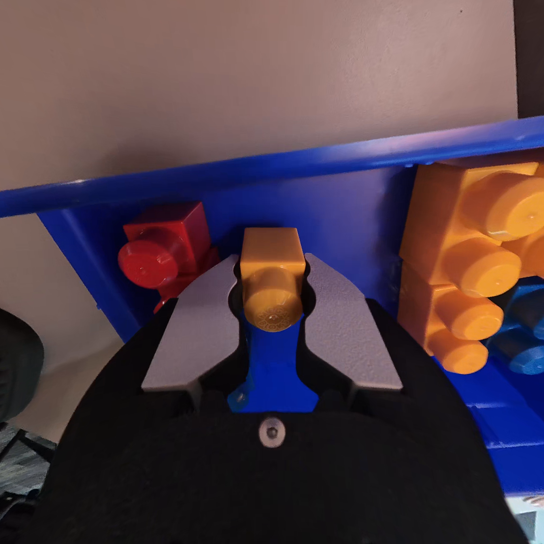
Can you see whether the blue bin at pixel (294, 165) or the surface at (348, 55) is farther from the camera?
Farther: the surface at (348, 55)

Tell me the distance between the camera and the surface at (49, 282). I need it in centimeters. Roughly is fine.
18 cm, roughly.

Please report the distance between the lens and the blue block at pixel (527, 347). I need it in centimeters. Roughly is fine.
Around 14 cm.

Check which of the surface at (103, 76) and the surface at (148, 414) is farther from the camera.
Looks like the surface at (103, 76).

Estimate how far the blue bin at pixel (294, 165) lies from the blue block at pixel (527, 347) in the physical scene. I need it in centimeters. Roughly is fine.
Approximately 19 cm.

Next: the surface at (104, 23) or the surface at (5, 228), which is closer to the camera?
The nearer one is the surface at (104, 23).

